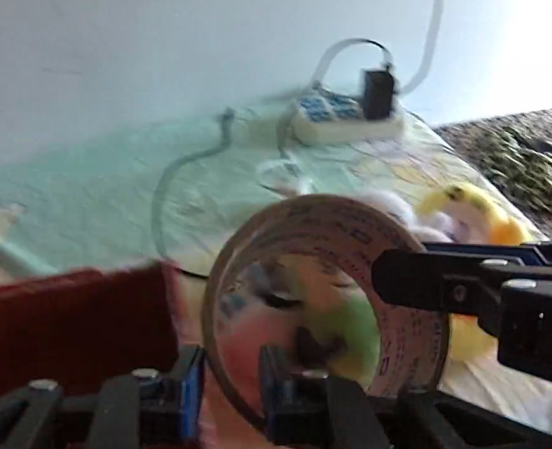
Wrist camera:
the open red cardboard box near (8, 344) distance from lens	32.2 cm
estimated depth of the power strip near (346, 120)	66.3 cm
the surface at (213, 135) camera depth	69.8 cm
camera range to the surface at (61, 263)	50.0 cm
